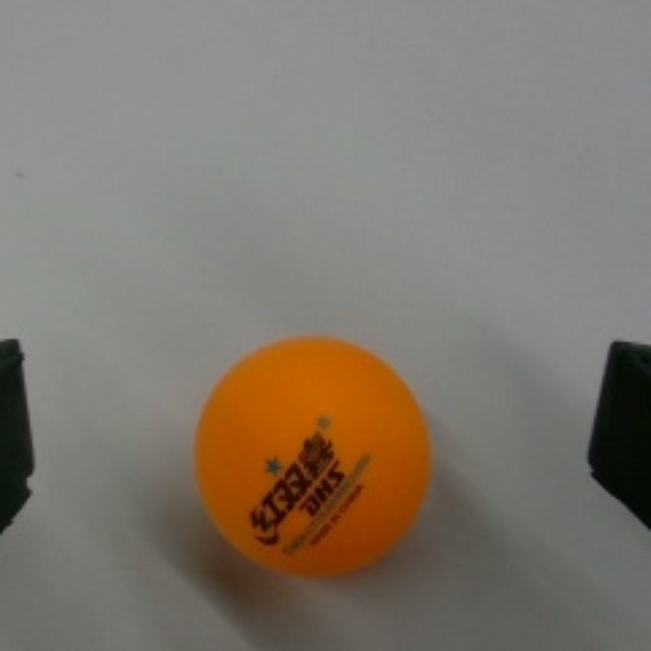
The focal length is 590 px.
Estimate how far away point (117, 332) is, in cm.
13.3
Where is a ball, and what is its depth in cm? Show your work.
Position in the image: (313, 457)
Edges: (313, 337), (313, 573)
Size in the image = 573 - 337 = 236 px
Real size ≈ 3.6 cm
Depth = focal length · real size / size in the image = 590 · 3.6 / 236 = 9.0 cm
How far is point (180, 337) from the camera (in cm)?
13.3
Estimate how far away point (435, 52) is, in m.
0.179
